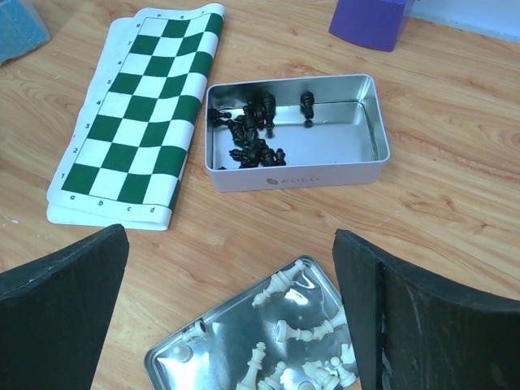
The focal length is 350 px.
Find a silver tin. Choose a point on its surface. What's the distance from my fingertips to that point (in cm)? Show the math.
Where the fingertips would meet: pixel (228, 235), depth ≈ 14.9 cm
Silver tin: pixel (338, 150), depth ≈ 41.5 cm
Forward = object depth − fingertip depth = 41.5 − 14.9 = 26.6 cm
Right of the fingertips ≈ 12.0 cm
Down from the fingertips ≈ -6.8 cm
Distance = √(forward² + right² + down²) = √(26.6² + 12.0² + (-6.8)²) = 30.0 cm
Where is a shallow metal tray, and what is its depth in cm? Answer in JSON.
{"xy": [237, 325], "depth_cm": 33.8}
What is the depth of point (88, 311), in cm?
10.9
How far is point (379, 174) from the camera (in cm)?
39.7
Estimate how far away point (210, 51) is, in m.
0.470
